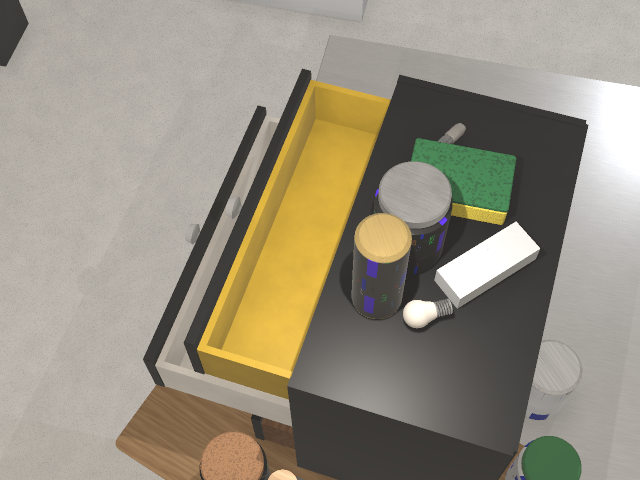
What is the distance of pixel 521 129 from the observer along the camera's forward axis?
102.1cm

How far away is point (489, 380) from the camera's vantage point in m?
0.870

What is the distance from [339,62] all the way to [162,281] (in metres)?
0.827

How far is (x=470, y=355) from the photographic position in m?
0.883

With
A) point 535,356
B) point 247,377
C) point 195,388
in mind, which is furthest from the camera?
point 195,388

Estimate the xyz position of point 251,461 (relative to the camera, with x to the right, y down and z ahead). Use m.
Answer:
(-0.079, 0.256, 1.002)

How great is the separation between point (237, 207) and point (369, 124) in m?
0.219

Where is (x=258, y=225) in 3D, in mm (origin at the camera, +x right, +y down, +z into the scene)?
(-71, -17, 1002)

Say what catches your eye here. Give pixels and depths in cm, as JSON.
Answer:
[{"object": "bulb", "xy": [425, 312], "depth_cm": 87.8}, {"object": "can", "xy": [380, 264], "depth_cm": 79.3}]

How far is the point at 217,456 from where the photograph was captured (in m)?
1.005

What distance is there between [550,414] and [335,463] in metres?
0.301

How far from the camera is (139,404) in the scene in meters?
1.923

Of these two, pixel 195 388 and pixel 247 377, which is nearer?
pixel 247 377

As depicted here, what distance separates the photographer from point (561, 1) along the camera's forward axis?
2.499 metres

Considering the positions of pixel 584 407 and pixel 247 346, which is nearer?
pixel 247 346

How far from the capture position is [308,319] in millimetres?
1010

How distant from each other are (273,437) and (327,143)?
389mm

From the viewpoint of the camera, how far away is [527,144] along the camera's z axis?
1010mm
